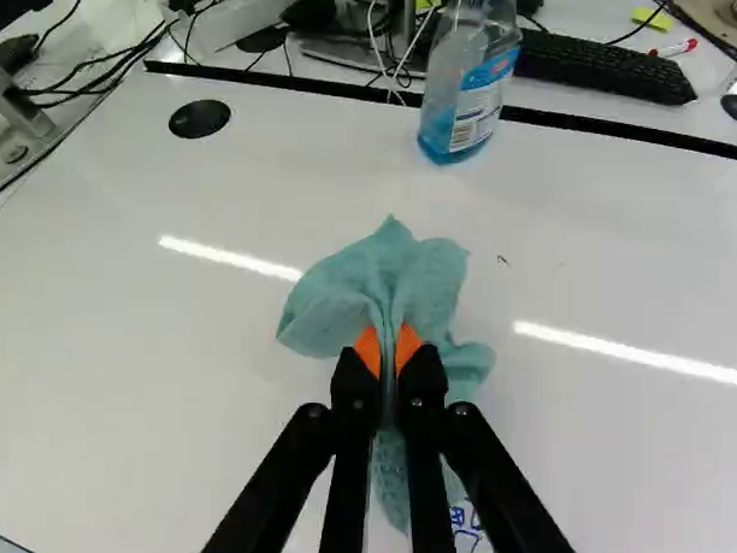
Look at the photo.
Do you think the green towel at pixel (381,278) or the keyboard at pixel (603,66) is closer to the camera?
green towel
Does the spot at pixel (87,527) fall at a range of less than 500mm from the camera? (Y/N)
Y
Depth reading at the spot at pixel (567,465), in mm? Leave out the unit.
221
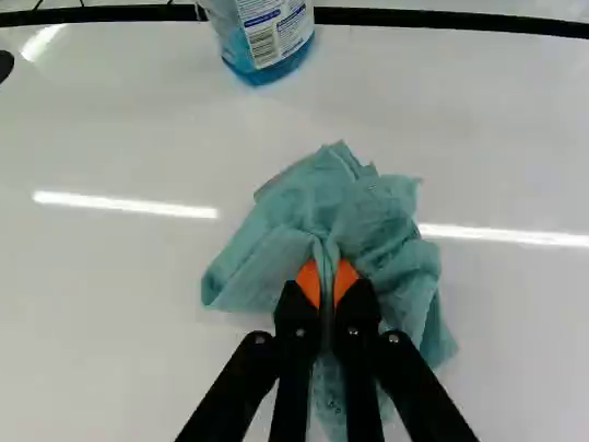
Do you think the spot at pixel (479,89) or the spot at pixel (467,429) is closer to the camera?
spot at pixel (467,429)
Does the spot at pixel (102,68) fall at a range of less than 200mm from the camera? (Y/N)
N
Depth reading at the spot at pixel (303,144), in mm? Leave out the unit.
270
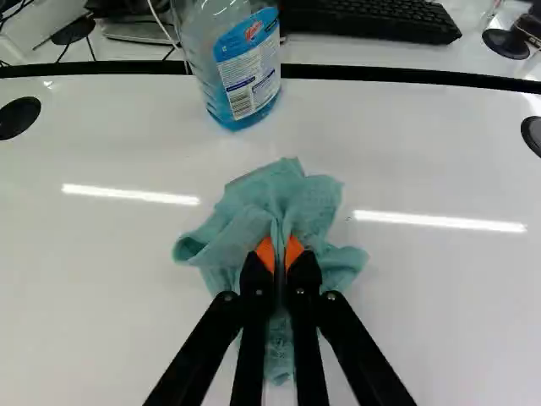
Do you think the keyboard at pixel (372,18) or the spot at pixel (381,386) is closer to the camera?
spot at pixel (381,386)
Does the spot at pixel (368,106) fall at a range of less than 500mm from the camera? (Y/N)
Y
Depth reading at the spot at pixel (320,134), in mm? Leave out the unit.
283
